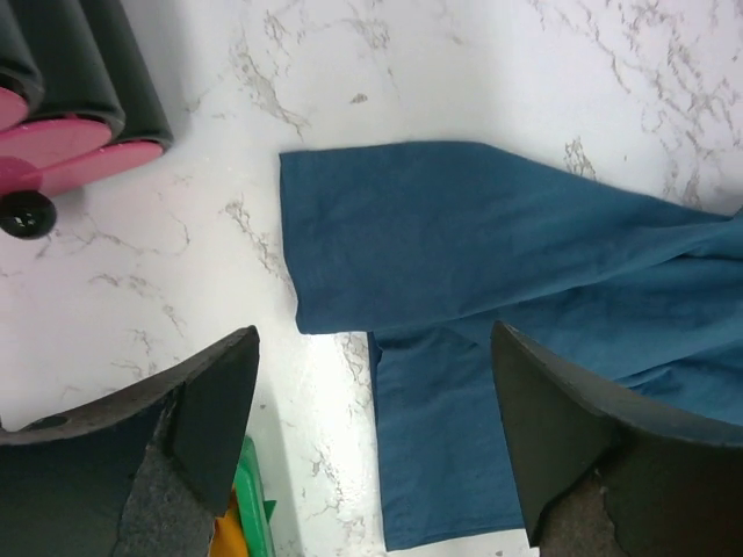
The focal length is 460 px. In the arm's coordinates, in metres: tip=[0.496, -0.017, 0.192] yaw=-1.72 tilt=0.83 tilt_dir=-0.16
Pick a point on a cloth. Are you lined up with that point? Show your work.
Cloth: at (419, 244)
Spot straight below the gripper: (373, 297)
Gap right in the image ≈ 0.030 m
Gap up in the image ≈ 0.034 m
Image right, in the arm's axes = (cos(yaw), sin(yaw)) = (cos(-1.72), sin(-1.72)) = (-0.149, -0.989)
Image up, in the arm's axes = (-sin(yaw), cos(yaw)) = (0.989, -0.149)
Move = gap right × image right + gap up × image up = 0.030 × (-0.149, -0.989) + 0.034 × (0.989, -0.149) = (0.029, -0.035) m
Goal = tip + move = (0.496, -0.017) + (0.029, -0.035) = (0.525, -0.052) m
Length of the move = √(0.029² + (-0.035)²) = 0.045 m
Lined up (within 0.02 m)? 0.045 ≥ 0.02, so no
